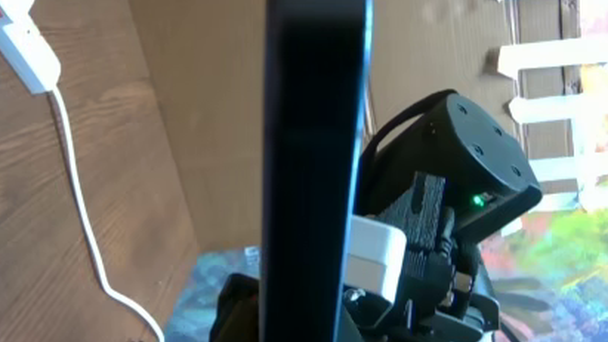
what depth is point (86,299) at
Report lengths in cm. 64.5 centimeters
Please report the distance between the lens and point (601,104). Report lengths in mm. 1022 millimeters
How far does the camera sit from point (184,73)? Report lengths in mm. 1016 millimeters
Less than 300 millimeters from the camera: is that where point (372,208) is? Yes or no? yes
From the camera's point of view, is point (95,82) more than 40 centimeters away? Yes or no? yes
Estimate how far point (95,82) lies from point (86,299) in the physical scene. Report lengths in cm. 34.8 centimeters
